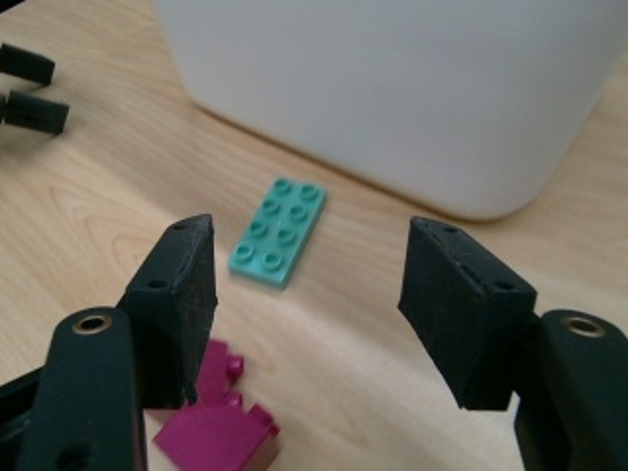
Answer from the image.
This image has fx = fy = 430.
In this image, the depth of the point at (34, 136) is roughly 31.2 centimetres.
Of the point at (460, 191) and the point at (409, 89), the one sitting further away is the point at (460, 191).
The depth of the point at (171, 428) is 14.8 centimetres.
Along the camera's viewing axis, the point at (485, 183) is 20.0 centimetres out.
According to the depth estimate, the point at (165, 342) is 7.2 centimetres from the camera.
